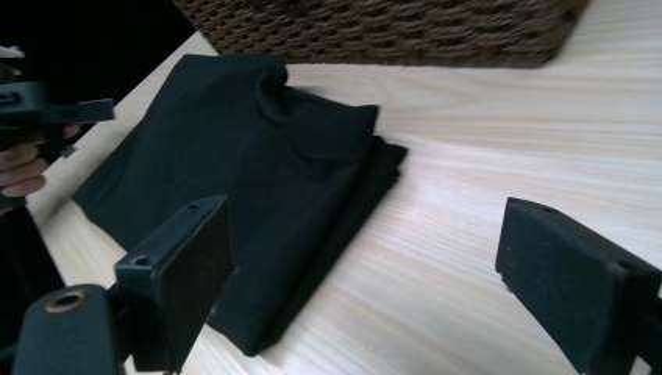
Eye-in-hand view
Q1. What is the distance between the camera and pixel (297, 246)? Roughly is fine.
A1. Somewhere near 0.17 meters.

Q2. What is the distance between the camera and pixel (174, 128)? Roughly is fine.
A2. Somewhere near 0.25 meters.

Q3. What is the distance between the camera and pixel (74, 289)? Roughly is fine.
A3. Somewhere near 0.06 meters.

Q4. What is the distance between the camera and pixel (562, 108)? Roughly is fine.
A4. Somewhere near 0.16 meters.

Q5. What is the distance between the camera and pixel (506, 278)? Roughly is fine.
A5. Somewhere near 0.09 meters.

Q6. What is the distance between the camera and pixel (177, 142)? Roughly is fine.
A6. Somewhere near 0.24 meters.

